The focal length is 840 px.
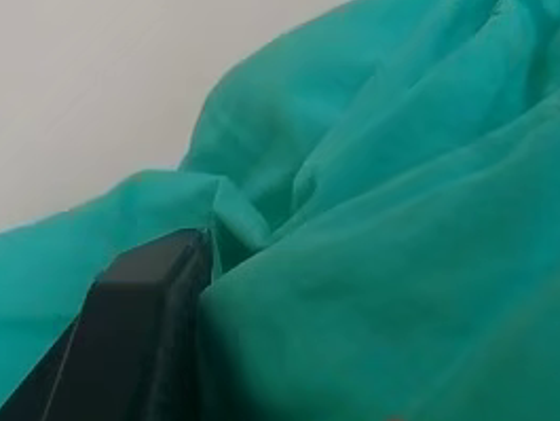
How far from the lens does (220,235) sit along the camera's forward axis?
0.109 meters

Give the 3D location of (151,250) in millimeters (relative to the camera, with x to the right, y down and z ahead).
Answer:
(-13, 4, 84)

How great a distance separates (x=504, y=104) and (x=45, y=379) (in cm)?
6.7

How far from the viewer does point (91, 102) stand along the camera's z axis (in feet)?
0.831

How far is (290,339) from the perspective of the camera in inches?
3.24

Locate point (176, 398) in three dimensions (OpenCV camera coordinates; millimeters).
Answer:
(-9, 17, 75)

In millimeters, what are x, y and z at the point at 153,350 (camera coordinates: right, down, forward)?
(-11, 12, 73)

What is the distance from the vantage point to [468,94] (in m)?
0.108

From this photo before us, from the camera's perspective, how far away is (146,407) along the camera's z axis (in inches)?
2.75

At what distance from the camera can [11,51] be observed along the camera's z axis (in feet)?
0.878

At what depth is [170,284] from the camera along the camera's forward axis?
0.254 ft

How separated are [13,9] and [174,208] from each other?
0.189 meters

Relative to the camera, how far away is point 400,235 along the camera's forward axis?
0.084m

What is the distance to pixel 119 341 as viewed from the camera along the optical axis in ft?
0.241
